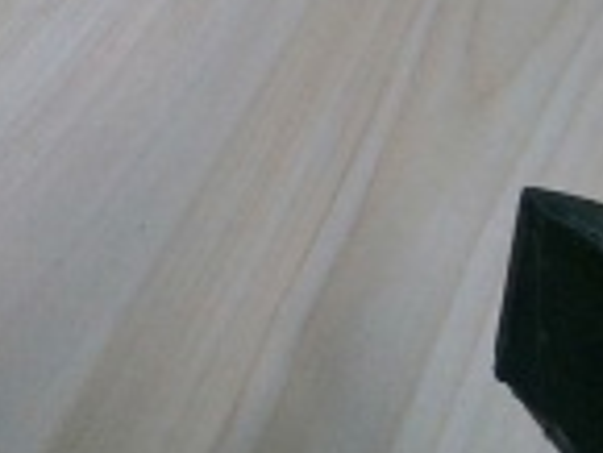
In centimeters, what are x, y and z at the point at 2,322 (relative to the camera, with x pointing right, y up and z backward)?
(-4.9, -1.6, -14.2)

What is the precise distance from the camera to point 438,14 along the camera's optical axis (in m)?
0.186

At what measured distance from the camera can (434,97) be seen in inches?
6.96

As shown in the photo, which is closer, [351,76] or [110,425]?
[110,425]

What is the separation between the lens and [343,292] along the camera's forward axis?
0.509 ft

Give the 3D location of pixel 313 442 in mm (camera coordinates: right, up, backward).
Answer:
(1, -33, -143)

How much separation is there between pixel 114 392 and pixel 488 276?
66mm

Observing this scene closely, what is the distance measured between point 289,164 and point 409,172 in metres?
0.021

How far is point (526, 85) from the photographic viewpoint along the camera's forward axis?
0.181 meters

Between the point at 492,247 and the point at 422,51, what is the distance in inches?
1.65

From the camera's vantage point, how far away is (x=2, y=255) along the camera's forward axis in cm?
14.7

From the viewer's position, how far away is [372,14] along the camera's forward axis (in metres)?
0.184

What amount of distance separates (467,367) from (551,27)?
75 millimetres

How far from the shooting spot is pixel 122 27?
0.566 ft

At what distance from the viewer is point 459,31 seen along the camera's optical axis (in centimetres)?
18.5

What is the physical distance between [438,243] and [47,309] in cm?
6.8

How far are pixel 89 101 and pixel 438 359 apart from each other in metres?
0.076

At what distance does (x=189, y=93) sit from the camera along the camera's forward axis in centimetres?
16.8

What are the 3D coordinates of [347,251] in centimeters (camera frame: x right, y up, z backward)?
(0.7, -0.4, -15.9)
